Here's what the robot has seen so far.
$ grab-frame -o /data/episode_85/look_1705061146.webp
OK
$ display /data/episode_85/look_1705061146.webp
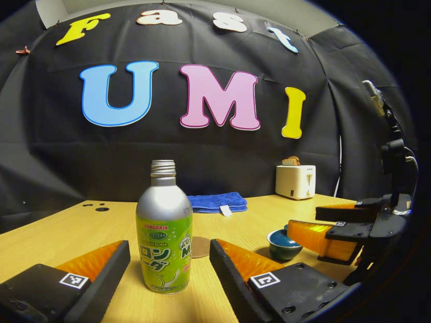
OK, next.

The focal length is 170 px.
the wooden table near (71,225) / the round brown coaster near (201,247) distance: 0.369m
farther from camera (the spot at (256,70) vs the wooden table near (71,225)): the spot at (256,70)
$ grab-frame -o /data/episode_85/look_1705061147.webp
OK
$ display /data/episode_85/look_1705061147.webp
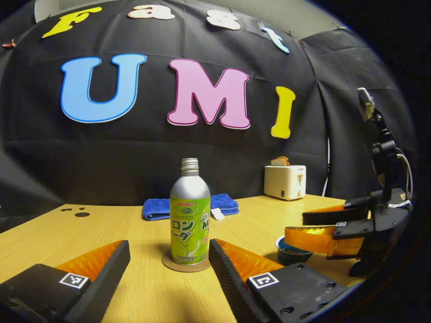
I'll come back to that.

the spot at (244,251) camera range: 0.116m
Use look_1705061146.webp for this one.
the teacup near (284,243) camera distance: 0.225m
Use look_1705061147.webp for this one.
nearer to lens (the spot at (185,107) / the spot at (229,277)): the spot at (229,277)
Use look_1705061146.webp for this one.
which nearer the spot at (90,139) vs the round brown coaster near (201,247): the round brown coaster near (201,247)
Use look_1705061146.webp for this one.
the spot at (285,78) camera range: 0.745m
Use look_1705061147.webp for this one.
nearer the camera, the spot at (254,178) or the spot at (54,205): the spot at (54,205)
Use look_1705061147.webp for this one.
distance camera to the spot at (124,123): 0.494m
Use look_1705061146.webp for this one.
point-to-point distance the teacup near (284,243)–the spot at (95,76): 0.817m
